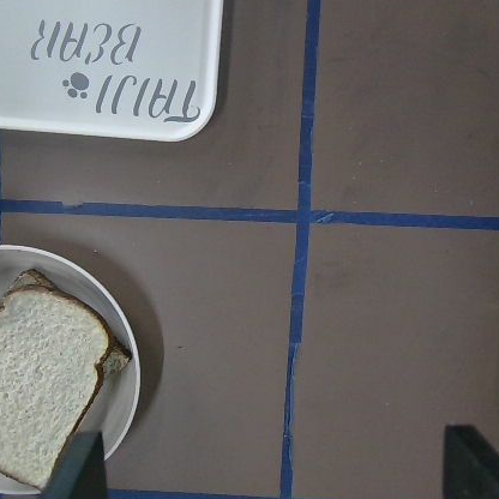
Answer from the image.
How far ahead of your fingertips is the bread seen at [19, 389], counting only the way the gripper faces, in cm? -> 27.2 centimeters
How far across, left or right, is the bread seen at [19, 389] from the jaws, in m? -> Left 0.178 meters
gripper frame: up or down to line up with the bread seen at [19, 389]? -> Down
